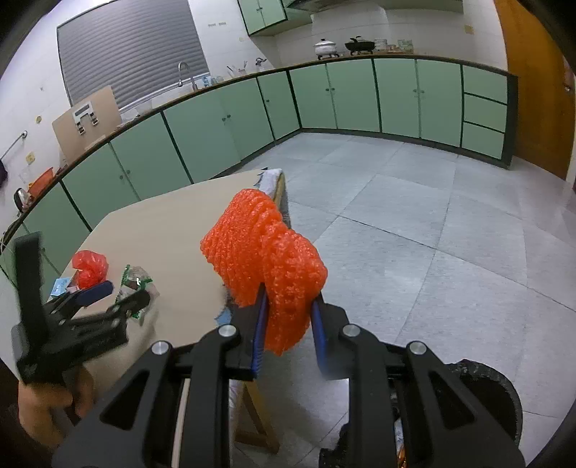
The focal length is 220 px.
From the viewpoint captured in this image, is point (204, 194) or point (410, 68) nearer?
point (204, 194)

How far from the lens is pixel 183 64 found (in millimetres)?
1354

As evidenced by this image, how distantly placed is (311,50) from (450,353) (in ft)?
9.509

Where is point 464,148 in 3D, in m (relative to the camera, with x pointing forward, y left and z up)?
(1.209, -1.354, 0.676)

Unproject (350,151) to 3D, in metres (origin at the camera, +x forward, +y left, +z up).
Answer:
(1.605, -0.483, 0.660)

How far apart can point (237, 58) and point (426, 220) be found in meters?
2.454

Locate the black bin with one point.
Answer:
[500,392]

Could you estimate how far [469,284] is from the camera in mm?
592

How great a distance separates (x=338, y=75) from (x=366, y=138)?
2.085ft

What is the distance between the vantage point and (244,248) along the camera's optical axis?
4.99 inches

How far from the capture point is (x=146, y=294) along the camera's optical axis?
178mm

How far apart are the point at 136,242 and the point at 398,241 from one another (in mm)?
886

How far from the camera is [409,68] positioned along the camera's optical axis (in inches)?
43.58

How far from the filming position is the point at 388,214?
0.976 metres

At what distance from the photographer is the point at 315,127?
82.98 inches

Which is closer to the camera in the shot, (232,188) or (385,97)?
(232,188)

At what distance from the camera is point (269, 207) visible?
13.1cm

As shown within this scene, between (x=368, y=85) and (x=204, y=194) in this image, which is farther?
(x=368, y=85)
